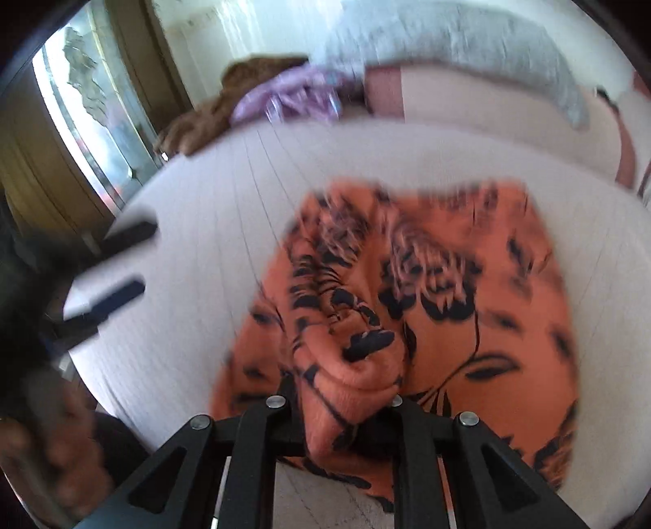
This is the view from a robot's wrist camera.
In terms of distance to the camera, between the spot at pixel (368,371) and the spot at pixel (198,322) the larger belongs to the spot at pixel (198,322).
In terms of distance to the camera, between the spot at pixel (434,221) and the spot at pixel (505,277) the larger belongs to the spot at pixel (434,221).
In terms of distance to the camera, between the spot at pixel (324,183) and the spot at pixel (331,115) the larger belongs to the spot at pixel (331,115).
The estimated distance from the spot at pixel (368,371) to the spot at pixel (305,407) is 0.024 m.
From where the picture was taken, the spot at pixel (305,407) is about 0.077 m away.
